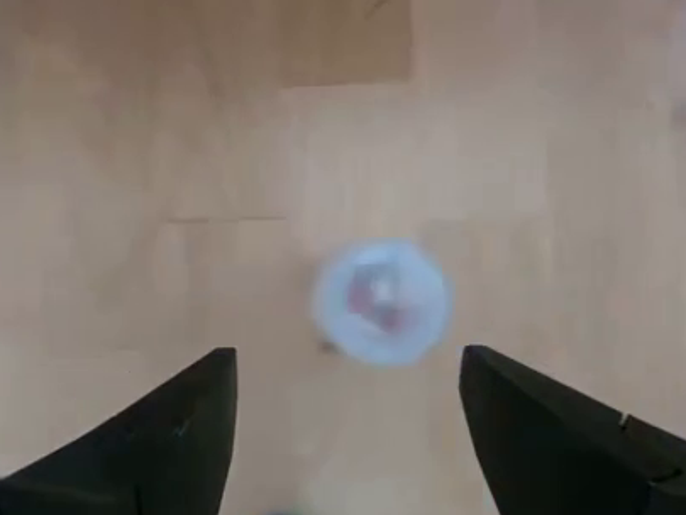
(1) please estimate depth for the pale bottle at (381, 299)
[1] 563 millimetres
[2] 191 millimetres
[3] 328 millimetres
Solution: [2]
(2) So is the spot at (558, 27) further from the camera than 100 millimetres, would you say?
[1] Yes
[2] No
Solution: [1]
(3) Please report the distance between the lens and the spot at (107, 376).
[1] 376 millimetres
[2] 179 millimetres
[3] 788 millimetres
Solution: [2]
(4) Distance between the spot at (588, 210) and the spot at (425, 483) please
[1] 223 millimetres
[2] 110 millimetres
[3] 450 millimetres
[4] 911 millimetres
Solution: [2]
